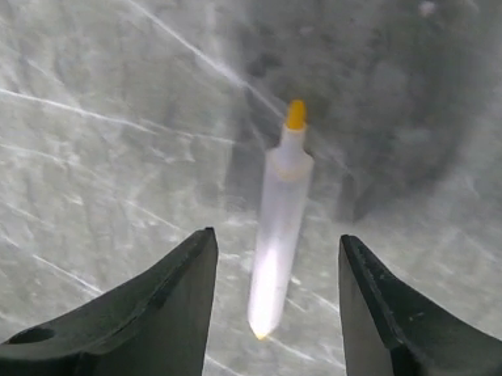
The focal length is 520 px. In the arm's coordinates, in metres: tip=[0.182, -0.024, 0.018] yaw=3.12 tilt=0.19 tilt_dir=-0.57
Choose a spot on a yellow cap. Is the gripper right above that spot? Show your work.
Yellow cap: at (295, 121)
Going straight down, the gripper lands at: (286, 212)
Offset right in the image ≈ 0.004 m
Offset up in the image ≈ 0.040 m
Image right, in the arm's axes = (cos(yaw), sin(yaw)) = (cos(3.12), sin(3.12)) = (-1.000, 0.022)
Image up, in the arm's axes = (-sin(yaw), cos(yaw)) = (-0.022, -1.000)
Move = offset right · image right + offset up · image up = 0.004 · (-1.000, 0.022) + 0.040 · (-0.022, -1.000) = (-0.005, -0.040) m
New position = tip + move = (0.182, -0.024) + (-0.005, -0.040) = (0.177, -0.064) m
Length of the move = √((-0.005)² + (-0.040)²) = 0.040 m
Lined up (within 0.02 m)? 0.040 ≥ 0.02, so no
